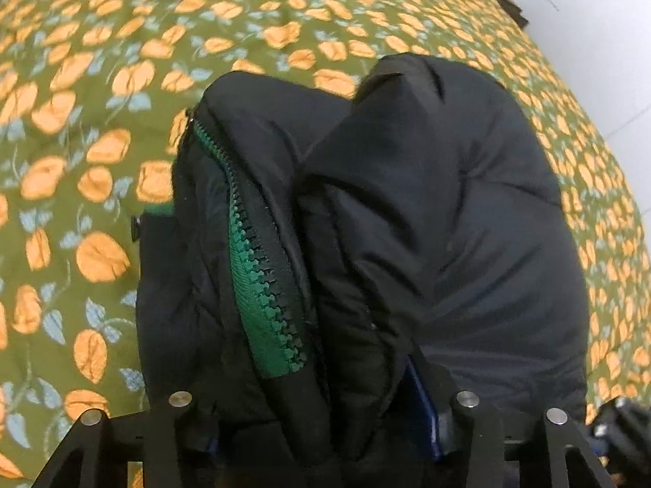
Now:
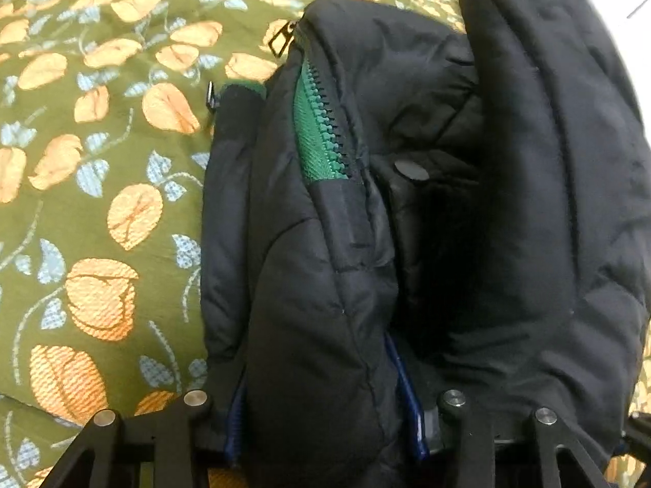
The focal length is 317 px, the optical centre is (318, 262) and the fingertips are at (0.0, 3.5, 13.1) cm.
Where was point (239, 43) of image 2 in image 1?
[147, 149]
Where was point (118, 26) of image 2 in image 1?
[43, 139]
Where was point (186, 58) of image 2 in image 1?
[103, 187]
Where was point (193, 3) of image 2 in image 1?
[102, 108]
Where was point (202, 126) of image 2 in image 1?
[129, 261]
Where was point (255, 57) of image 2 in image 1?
[161, 164]
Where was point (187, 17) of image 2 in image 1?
[99, 126]
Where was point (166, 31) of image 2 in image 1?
[83, 146]
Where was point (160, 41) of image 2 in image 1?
[79, 162]
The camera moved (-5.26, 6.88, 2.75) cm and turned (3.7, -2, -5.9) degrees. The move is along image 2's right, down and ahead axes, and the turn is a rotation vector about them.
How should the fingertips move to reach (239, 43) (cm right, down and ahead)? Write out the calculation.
In image 1: (147, 149)
Lens distortion: too large to triangulate
Depth ≈ 16.4 cm
Right of the camera ≈ -5.1 cm
Down from the camera ≈ -14.2 cm
Offset = (right, down, depth) − fingertips = (-5.1, -14.2, 16.4) − (0.0, 3.5, 13.1) = (-5.1, -17.7, 3.3) cm
Would closing now pinch that exact spot? no
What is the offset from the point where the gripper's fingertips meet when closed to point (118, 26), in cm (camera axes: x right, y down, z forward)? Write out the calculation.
In image 1: (43, 139)
Lens distortion: too large to triangulate
Depth ≈ 14.3 cm
Right of the camera ≈ -14.3 cm
Down from the camera ≈ -16.8 cm
Offset = (right, down, depth) − fingertips = (-14.3, -16.8, 14.3) − (0.0, 3.5, 13.1) = (-14.3, -20.3, 1.2) cm
Would closing now pinch that exact spot? no
